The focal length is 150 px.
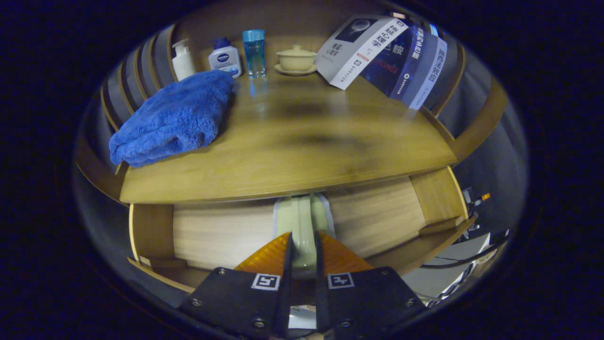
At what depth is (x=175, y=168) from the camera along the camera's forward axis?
0.128 m

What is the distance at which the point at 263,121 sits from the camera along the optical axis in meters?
0.168

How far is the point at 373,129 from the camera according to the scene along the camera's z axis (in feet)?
0.576

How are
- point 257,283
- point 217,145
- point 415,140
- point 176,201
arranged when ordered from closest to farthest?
1. point 257,283
2. point 176,201
3. point 217,145
4. point 415,140

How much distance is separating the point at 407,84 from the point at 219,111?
1.032 ft

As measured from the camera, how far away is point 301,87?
219mm

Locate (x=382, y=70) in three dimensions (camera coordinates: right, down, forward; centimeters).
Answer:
(15.5, -24.7, 21.0)

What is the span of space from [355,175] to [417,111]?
254 millimetres

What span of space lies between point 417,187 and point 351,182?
0.735 ft

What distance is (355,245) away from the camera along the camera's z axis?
210 mm

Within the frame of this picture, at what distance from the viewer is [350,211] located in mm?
237

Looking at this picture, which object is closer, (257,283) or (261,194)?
(257,283)

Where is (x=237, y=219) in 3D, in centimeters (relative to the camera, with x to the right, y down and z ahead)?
(-10.7, 7.7, 21.6)

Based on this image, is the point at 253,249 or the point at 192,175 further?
the point at 253,249

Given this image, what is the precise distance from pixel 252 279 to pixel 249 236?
16.1 centimetres

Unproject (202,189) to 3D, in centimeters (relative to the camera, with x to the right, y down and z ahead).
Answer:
(-9.6, 1.4, 12.1)

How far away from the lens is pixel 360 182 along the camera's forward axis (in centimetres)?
14.1

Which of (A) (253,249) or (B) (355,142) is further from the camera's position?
(A) (253,249)

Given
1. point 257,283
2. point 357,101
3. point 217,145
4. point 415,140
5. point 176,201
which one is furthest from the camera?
point 357,101

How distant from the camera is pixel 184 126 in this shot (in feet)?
0.335

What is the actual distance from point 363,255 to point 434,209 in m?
0.168

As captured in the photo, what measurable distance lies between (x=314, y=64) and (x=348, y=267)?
1.264ft

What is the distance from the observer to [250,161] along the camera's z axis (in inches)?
5.47
